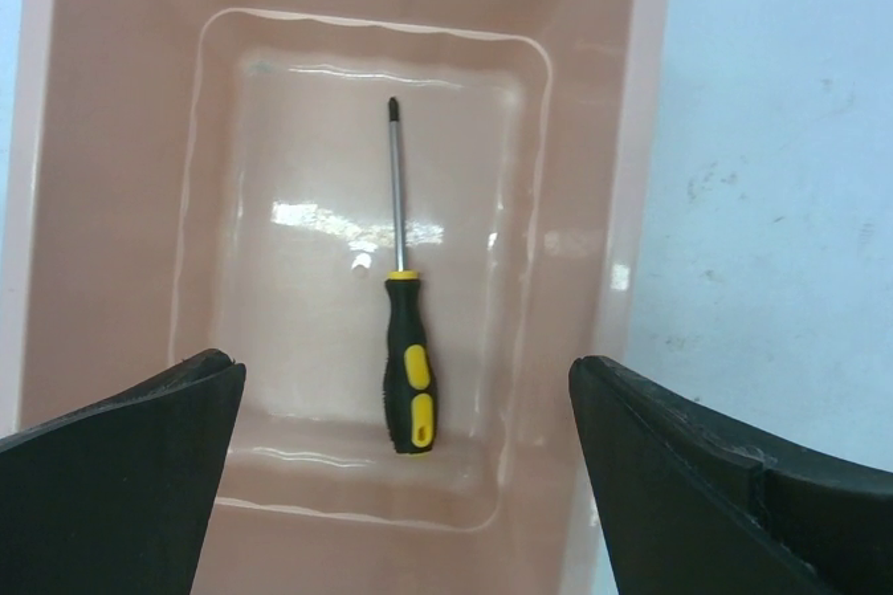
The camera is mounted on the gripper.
Q: How far apart are the fingertips and the screwdriver near <402, 280>?
A: 28 cm B: 46 cm C: 76 cm D: 17 cm
A: D
Q: In the left-right direction, how far is the bin near <639, 171> from the fingers?
A: right by 8 cm B: left by 8 cm
A: A
Q: Is the bin near <639, 171> beyond where the jaws end up after a 17 cm advance along their pointing direction?
A: Yes B: No
A: B
